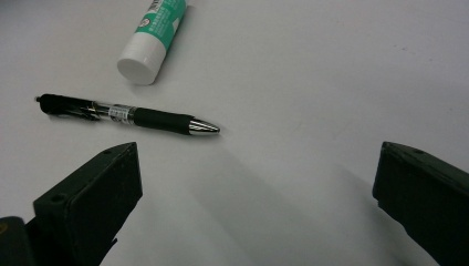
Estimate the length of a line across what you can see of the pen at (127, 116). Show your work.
Actual size ≈ 1.1 cm
Edge pixels: (126, 123), (129, 106)
Size in pixels = sqrt((129 - 126)^2 + (123 - 106)^2) = 17 px
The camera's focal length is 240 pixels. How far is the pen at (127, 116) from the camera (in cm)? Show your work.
Distance = focal length * actual size / size in pixels = 240 * 1.1 / 17 = 15.5 cm
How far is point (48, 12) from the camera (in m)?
0.270
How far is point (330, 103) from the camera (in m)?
0.135
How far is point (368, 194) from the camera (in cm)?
10.7
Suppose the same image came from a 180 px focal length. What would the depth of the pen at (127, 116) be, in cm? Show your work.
Distance = focal length * actual size / size in pixels = 180 * 1.1 / 17 = 11.6 cm
